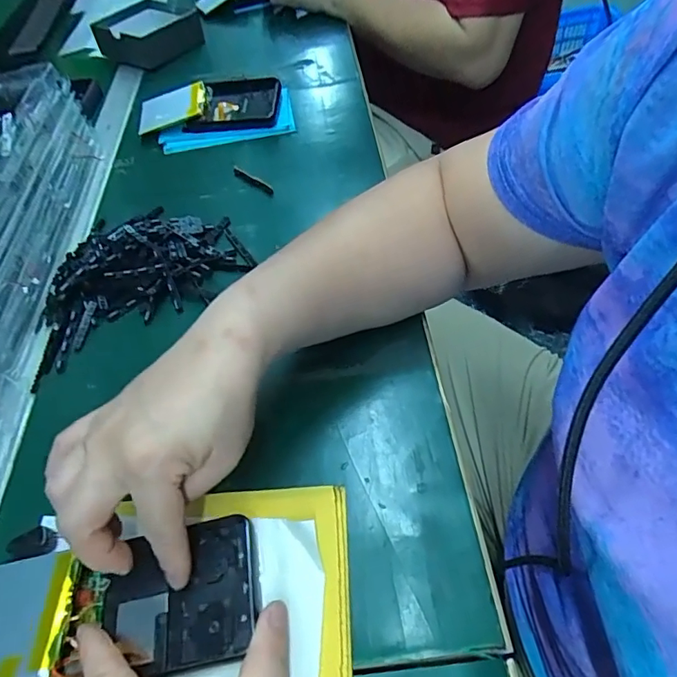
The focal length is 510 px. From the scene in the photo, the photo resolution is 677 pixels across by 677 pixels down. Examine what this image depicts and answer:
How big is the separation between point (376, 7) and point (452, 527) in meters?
0.775

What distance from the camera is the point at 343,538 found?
295 millimetres

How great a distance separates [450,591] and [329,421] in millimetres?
127

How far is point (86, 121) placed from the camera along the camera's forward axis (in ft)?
1.911

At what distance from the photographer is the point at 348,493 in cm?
31.4

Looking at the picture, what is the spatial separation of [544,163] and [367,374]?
0.585 ft

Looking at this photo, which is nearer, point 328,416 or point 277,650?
point 277,650

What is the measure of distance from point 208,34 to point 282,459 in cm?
75.0

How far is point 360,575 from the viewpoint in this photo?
286 mm

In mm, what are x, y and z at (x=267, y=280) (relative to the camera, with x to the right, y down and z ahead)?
(-40, -33, 290)

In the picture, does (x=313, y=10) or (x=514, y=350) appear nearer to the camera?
(x=514, y=350)

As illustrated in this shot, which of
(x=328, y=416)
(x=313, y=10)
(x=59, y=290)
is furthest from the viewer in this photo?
(x=313, y=10)

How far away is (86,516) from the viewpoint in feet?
0.817

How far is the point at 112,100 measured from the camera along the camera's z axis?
67.4 centimetres

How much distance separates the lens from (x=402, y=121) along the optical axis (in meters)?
0.884

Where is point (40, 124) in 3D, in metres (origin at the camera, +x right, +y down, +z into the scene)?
(-0.285, -0.205, 0.490)

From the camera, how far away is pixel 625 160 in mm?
220

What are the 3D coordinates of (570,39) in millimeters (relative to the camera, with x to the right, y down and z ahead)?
(745, -962, 1644)

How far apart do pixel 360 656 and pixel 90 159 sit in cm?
53.2

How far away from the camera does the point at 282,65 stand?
0.691m

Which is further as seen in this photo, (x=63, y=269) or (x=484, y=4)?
(x=484, y=4)

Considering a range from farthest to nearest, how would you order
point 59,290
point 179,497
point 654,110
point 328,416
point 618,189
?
1. point 59,290
2. point 328,416
3. point 179,497
4. point 618,189
5. point 654,110

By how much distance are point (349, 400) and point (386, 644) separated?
0.149 meters
